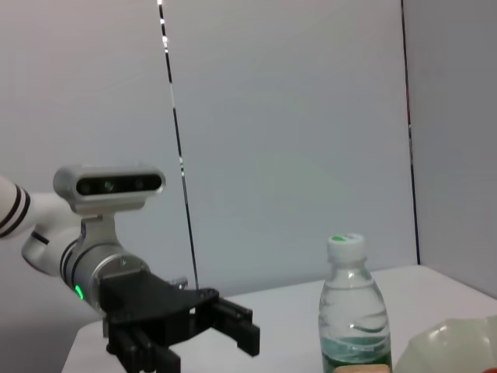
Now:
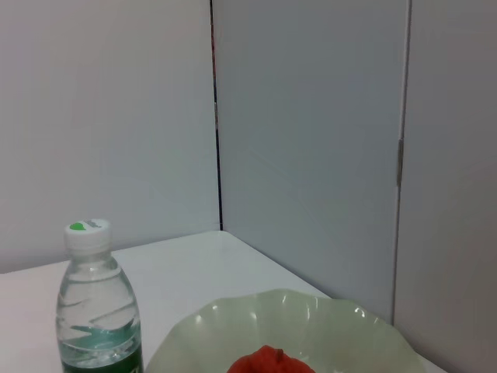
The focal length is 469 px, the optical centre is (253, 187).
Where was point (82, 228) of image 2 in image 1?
[342, 239]
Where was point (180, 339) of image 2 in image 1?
[416, 353]
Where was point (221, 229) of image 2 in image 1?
[419, 264]
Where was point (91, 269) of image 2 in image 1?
[349, 275]
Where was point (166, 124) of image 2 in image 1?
[363, 162]
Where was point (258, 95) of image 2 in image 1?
[460, 127]
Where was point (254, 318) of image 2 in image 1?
[486, 342]
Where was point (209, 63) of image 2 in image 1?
[403, 102]
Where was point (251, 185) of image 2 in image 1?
[455, 217]
